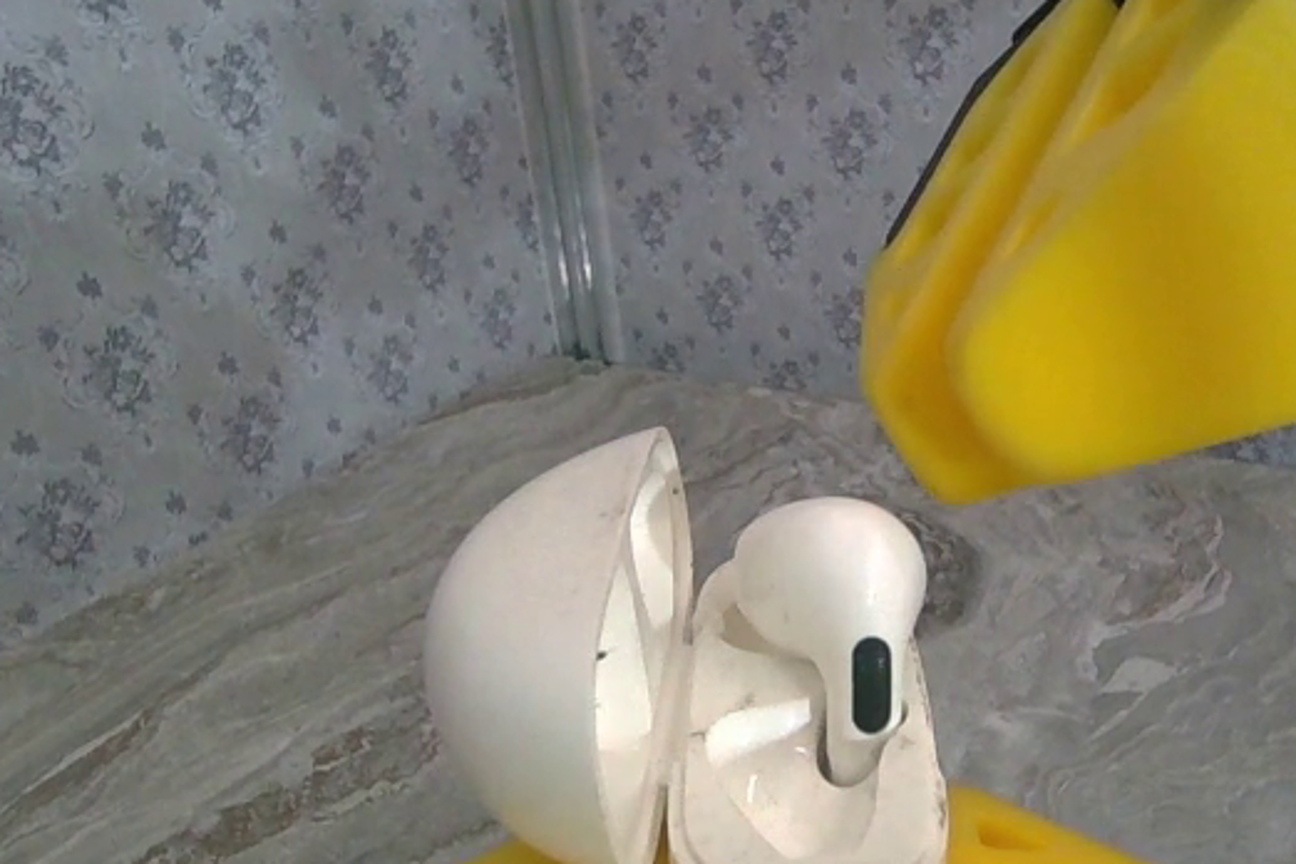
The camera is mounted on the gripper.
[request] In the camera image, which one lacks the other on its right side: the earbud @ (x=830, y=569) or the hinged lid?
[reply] the earbud
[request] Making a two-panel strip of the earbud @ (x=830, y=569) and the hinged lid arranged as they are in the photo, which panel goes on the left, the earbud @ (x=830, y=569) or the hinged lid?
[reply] the hinged lid
